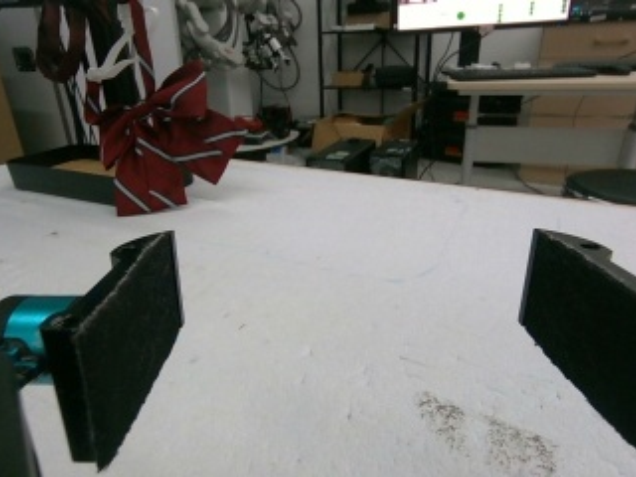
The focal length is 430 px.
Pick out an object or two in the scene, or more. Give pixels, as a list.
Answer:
- bow tie [156,134]

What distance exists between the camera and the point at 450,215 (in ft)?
1.182

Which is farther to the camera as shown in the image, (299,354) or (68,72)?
(68,72)

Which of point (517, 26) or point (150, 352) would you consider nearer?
point (150, 352)

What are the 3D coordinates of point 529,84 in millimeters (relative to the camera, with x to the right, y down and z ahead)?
(613, -447, 1262)

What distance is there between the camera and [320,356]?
20.5cm

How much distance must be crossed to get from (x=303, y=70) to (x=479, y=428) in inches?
140.00

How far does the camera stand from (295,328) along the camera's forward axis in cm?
22.6

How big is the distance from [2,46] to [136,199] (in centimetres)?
228.2

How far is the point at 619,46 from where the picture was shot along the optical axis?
2.023 metres

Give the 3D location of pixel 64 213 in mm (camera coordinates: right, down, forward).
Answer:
(-236, -23, 394)

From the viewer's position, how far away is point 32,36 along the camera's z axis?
6.266ft

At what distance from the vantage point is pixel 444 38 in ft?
9.622

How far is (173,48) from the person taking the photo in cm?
250.8

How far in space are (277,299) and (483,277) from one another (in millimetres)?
127

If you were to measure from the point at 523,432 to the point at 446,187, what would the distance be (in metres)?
0.292

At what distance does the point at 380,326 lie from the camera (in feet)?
0.738

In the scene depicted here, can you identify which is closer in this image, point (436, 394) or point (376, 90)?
point (436, 394)
